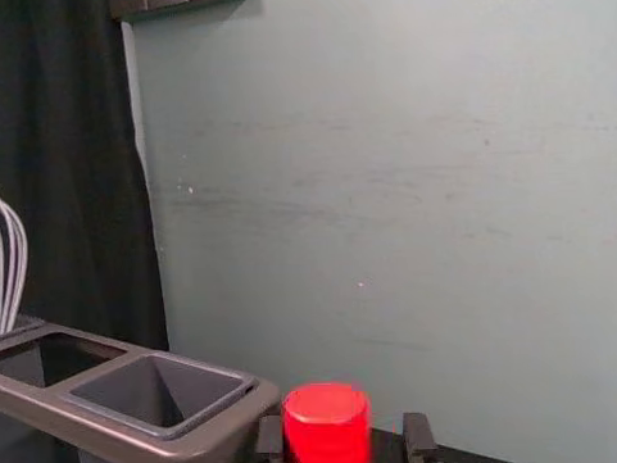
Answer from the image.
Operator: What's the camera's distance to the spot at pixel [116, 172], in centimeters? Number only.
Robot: 88.3
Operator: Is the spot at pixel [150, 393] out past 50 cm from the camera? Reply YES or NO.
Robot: NO
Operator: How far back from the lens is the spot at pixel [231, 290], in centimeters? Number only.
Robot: 88.2
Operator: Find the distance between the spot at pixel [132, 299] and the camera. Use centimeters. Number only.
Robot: 91.2
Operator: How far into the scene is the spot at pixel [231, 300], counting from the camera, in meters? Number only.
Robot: 0.887
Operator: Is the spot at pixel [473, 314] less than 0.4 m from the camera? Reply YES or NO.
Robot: NO
